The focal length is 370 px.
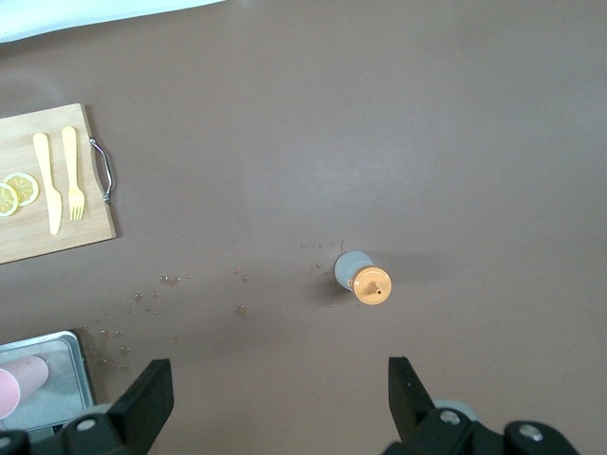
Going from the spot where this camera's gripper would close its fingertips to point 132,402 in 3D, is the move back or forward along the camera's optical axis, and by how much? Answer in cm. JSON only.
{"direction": "back", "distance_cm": 4.9}

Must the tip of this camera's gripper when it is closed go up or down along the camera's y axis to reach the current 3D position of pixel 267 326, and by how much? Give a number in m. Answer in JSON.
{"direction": "down", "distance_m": 0.117}

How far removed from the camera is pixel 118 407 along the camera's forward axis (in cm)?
11.5

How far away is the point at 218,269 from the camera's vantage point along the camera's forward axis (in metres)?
0.659

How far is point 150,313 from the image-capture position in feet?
2.156

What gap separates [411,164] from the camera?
66.6 cm

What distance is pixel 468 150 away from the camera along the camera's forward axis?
66.9cm

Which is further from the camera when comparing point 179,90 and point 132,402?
point 179,90

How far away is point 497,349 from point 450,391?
0.390 feet

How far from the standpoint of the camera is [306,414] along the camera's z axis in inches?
26.54

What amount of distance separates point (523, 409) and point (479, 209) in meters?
0.389

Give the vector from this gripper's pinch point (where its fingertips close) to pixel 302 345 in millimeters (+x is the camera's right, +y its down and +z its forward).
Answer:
(4, 153, 506)

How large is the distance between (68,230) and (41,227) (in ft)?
0.153

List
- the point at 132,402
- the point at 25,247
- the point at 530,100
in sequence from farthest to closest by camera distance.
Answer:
the point at 530,100
the point at 25,247
the point at 132,402

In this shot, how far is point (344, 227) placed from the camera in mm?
666

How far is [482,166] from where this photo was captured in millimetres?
671

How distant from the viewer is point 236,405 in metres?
0.669

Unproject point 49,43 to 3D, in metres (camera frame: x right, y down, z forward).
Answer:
(-0.447, -0.325, 0.635)

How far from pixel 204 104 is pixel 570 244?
721 mm

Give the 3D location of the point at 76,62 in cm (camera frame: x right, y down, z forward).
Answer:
(-40.3, -29.3, 63.8)

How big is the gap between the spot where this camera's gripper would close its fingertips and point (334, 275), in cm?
50.8

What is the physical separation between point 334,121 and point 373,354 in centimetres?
43.0

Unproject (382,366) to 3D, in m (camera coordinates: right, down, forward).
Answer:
(0.142, 0.254, 0.677)

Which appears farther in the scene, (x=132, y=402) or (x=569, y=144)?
(x=569, y=144)

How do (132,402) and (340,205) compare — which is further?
(340,205)

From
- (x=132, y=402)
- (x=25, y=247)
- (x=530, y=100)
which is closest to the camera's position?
(x=132, y=402)

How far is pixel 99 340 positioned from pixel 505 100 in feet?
2.816
